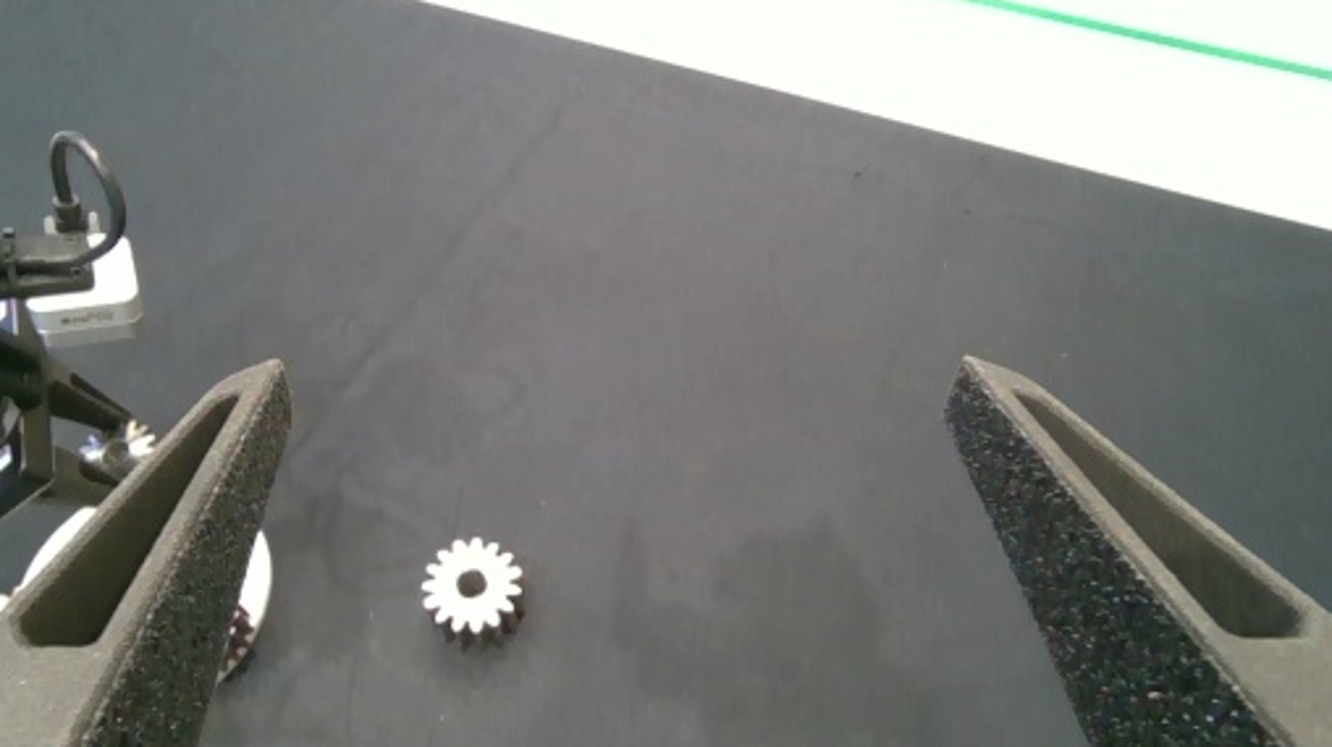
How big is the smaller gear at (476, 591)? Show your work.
Physical size ≈ 5.0 cm
Edges: (425, 598), (521, 586)
Apparent size = √((521 - 425)² + (598 - 586)²) = 97 px
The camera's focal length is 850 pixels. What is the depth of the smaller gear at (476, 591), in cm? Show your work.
Distance = focal length × physical size / apparent size = 850 × 5.0 / 97 = 43.8 cm
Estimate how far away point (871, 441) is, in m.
0.504
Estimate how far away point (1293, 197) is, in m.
0.592
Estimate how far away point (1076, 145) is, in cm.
62.9
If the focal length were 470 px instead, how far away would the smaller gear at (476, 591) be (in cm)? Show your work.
Distance = focal length × physical size / apparent size = 470 × 5.0 / 97 = 24.2 cm
